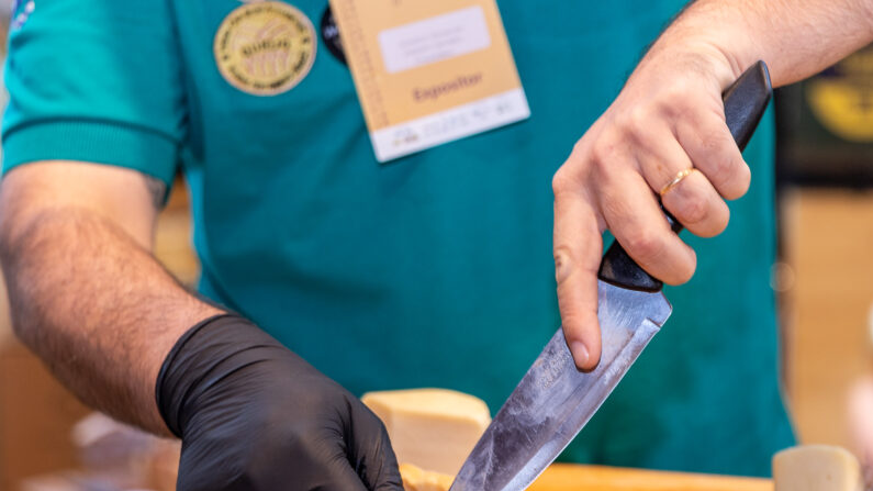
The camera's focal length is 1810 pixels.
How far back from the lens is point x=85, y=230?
That's 107.9 cm.
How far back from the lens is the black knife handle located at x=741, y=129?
That's 95.8 cm.
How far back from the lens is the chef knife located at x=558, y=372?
That's 97.2 cm.
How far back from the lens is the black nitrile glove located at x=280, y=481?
That's 91.6 cm.
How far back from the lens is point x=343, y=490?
That's 92.3 cm.
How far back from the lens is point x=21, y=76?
That's 111.7 cm.
